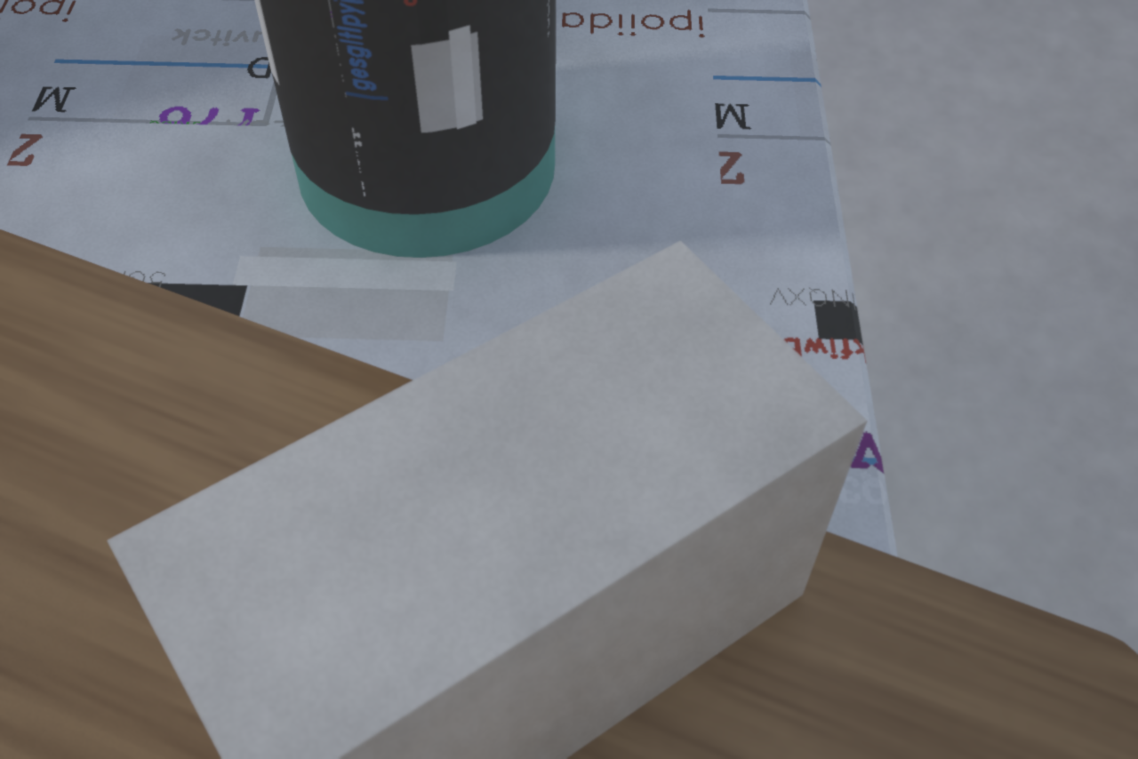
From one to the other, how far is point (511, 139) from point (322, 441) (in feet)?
0.371

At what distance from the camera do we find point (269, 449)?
0.832 feet

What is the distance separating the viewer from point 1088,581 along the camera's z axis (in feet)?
3.674

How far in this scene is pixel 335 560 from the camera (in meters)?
0.169

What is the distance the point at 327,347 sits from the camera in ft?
0.890

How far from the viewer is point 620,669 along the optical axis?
0.197 metres

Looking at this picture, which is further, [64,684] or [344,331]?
[344,331]

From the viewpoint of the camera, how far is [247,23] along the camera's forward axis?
34.4 cm

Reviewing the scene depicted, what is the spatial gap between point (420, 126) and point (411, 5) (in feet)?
0.101

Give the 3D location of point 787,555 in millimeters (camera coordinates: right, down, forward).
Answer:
(39, 32, 209)

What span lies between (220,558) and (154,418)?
9.9 centimetres

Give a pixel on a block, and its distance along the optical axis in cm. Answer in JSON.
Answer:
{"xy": [507, 535], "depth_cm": 17.2}

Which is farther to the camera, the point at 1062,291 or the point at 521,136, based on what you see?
the point at 1062,291

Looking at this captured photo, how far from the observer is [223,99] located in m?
0.324

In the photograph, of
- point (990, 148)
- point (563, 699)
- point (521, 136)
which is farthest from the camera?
point (990, 148)

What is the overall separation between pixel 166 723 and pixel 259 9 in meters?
0.149

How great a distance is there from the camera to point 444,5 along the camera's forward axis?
233 millimetres

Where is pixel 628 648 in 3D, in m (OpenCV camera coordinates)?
(0.010, 0.044, 0.192)
